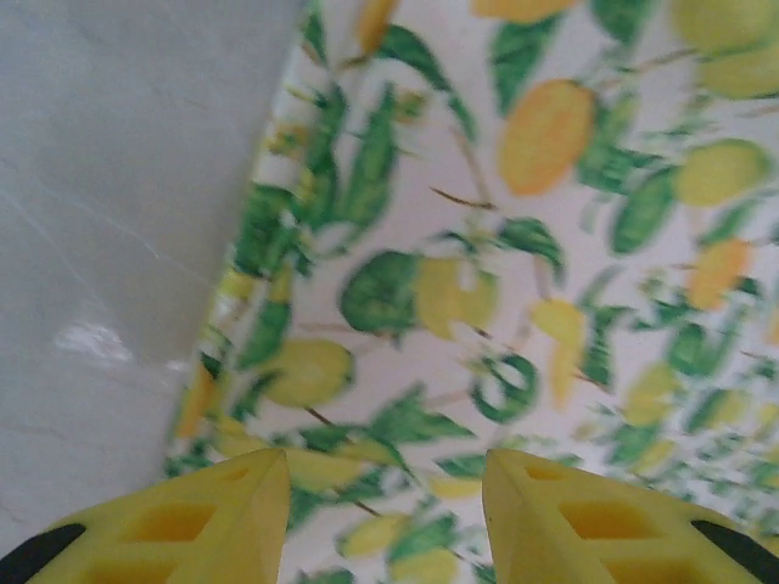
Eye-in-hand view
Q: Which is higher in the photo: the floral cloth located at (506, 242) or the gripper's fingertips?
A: the floral cloth located at (506, 242)
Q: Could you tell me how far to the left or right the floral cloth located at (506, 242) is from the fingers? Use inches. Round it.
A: right: 1
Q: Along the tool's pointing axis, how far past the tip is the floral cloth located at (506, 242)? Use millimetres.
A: 38
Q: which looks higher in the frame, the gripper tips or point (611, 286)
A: point (611, 286)
